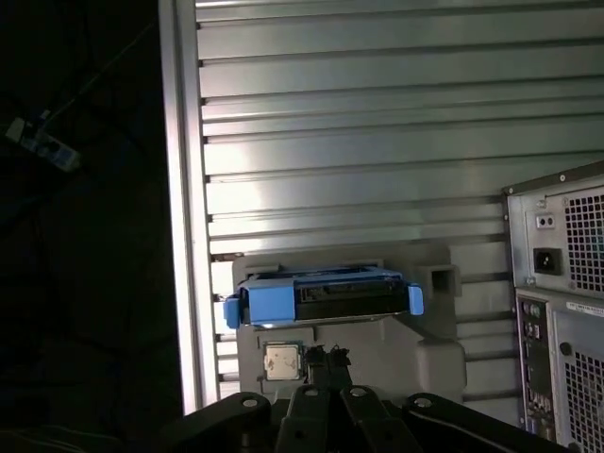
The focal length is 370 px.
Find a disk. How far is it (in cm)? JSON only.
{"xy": [344, 299], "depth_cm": 22.1}
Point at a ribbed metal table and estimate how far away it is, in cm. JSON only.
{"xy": [377, 142], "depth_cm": 38.2}
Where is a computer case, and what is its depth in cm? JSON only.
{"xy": [565, 284], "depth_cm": 31.6}
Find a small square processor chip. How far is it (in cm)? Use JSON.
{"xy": [280, 361], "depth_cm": 35.1}
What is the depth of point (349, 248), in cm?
37.3
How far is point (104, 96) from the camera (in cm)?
120.7
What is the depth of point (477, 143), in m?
0.38
